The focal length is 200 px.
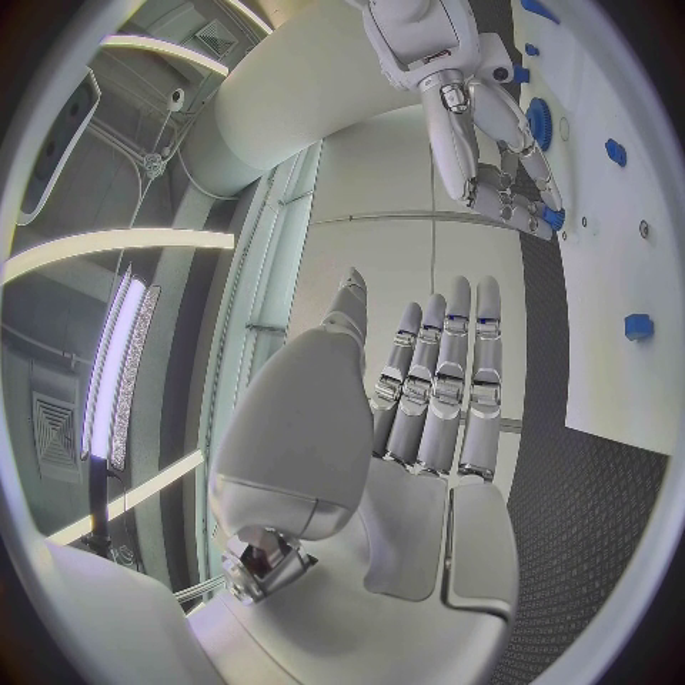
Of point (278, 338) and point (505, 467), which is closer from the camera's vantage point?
point (505, 467)

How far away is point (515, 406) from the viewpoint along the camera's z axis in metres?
0.704

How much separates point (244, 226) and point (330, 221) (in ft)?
3.053

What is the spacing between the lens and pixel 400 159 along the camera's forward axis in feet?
3.348

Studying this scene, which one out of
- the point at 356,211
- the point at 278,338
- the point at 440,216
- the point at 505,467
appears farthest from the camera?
the point at 278,338

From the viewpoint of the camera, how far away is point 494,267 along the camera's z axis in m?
0.781

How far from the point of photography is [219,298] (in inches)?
56.22

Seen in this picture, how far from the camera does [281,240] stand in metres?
1.854

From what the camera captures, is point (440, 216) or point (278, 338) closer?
point (440, 216)

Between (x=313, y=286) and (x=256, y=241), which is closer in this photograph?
(x=313, y=286)

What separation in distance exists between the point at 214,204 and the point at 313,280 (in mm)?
1447

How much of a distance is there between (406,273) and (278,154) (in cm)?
125.8

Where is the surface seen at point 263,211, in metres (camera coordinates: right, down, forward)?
(-0.848, -1.097, 1.700)

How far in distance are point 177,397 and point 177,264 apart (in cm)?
96.1

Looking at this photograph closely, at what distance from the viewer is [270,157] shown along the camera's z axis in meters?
1.204

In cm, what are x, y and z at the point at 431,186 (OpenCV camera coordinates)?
(50.0, -74.9, 92.6)

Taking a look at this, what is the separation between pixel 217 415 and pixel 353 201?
1772 mm

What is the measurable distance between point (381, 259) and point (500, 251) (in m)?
0.648

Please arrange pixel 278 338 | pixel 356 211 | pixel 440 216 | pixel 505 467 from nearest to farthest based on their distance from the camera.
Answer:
pixel 505 467 → pixel 440 216 → pixel 356 211 → pixel 278 338

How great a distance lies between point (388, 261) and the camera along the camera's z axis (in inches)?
39.17

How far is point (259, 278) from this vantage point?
6.003 ft

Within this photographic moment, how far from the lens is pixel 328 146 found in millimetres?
1290

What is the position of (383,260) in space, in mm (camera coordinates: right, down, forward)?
(202, -375, 1011)
